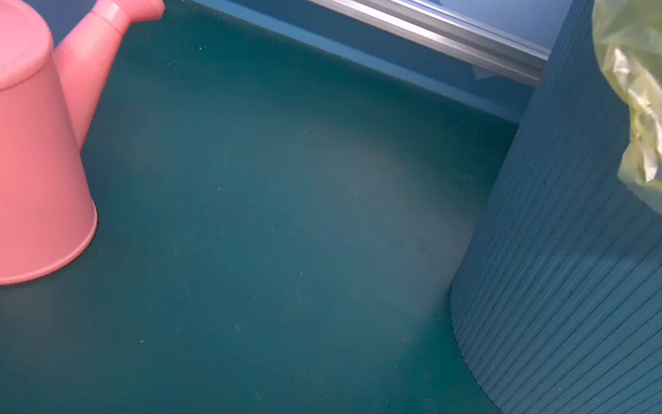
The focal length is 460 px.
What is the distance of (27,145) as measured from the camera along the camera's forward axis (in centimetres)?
25.7

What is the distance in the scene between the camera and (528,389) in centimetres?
25.6

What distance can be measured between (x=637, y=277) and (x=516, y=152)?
0.318ft

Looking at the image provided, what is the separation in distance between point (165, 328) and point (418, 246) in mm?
197

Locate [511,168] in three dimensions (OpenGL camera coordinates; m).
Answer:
(0.104, 0.019, -0.258)

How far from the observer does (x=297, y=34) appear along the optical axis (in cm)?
56.7

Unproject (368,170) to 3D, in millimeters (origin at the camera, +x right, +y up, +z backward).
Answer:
(36, 28, -429)

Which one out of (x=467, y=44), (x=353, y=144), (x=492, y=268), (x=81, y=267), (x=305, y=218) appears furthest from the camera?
(x=467, y=44)

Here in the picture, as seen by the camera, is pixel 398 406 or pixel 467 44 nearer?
pixel 398 406

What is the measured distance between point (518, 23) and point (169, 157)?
0.37 meters

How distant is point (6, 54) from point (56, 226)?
0.09 metres

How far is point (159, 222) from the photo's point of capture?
0.34m

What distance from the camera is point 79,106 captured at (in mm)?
310

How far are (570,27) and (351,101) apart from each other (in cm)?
30.2

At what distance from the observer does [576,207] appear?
201mm

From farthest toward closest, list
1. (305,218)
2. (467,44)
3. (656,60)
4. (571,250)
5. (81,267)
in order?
(467,44) → (305,218) → (81,267) → (571,250) → (656,60)

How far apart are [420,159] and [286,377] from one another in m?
0.26

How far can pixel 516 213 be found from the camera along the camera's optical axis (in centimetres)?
24.6

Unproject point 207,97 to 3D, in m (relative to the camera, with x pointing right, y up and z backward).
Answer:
(-0.108, 0.087, -0.455)

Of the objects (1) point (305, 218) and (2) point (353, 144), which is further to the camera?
(2) point (353, 144)

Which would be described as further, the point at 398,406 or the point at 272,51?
the point at 272,51

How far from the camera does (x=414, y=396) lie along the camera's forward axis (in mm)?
277

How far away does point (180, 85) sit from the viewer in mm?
458
